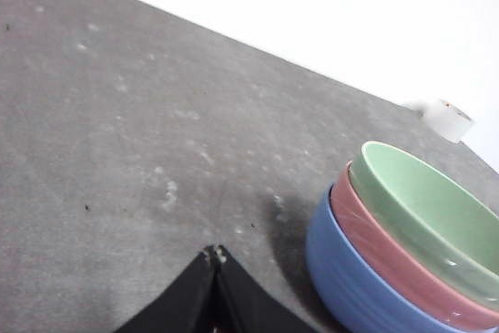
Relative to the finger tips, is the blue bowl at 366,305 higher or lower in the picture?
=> Lower
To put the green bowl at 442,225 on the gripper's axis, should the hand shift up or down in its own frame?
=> Down
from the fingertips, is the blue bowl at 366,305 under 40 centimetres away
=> Yes
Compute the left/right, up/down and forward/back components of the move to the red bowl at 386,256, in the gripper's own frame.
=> Right by 10.2 centimetres, down by 6.0 centimetres, forward by 10.0 centimetres
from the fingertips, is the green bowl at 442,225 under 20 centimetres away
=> No
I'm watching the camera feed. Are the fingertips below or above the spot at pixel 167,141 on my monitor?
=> Below
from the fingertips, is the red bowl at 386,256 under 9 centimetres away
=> No
